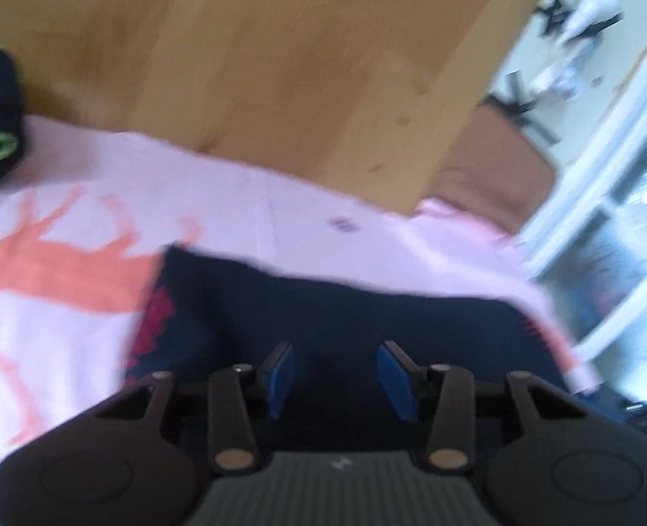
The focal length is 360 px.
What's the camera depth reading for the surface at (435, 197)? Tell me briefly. Close to 0.53 metres.
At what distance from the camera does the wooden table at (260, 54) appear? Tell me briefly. 0.34 metres, roughly.
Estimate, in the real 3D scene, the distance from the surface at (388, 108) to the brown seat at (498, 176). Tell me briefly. That's roughly 0.24 metres.
